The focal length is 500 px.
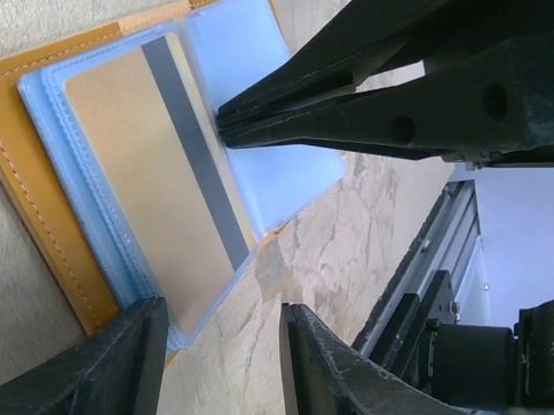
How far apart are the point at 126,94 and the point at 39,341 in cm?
7.4

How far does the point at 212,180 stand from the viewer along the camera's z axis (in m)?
0.179

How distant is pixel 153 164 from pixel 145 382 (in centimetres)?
6.5

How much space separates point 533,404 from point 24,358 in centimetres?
32.3

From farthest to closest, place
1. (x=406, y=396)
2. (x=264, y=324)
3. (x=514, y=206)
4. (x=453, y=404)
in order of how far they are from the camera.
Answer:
(x=514, y=206) > (x=453, y=404) > (x=264, y=324) > (x=406, y=396)

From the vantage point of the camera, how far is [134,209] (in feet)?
0.473

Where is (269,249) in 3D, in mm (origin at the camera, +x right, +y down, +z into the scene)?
(-4, 20, 227)

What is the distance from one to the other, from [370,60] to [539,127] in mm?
55

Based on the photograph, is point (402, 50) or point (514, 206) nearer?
point (402, 50)

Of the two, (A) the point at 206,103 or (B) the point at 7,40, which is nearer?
(B) the point at 7,40

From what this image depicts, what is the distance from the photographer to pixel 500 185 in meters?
0.618

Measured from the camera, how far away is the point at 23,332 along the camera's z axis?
12.2 cm

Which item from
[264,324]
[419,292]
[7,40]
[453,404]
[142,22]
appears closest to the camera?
[7,40]

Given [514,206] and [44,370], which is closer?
[44,370]

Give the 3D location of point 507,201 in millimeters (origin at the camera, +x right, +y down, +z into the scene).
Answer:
(280, -6, 620)

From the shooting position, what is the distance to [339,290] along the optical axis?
0.953 ft

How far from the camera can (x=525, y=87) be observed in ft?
0.325

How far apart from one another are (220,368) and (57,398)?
12.4 cm

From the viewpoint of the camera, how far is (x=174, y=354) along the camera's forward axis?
169mm

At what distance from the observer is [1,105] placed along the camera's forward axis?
0.379 feet

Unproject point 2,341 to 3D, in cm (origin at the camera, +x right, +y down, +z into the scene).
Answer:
(-6.8, 3.3, 11.7)

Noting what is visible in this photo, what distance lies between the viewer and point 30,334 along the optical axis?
123mm
